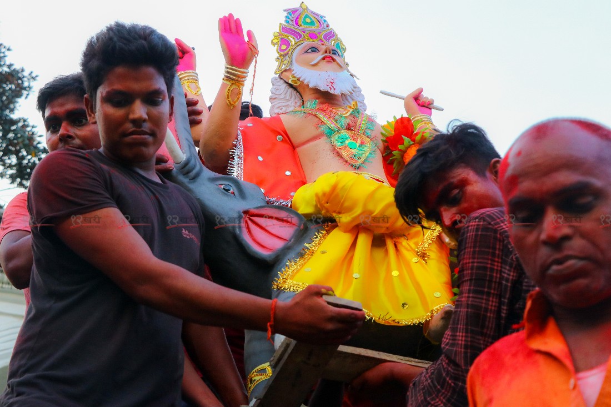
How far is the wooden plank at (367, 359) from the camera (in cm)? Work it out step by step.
Edge pixels: (334, 353), (428, 366)
Real span ≈ 28.7 cm
Apparent span = √((428 − 334)² + (366 − 353)²) = 95 px
Focal length ≈ 680 px
Depth = focal length × real span / apparent span = 680 × 28.7 / 95 = 205.4 cm
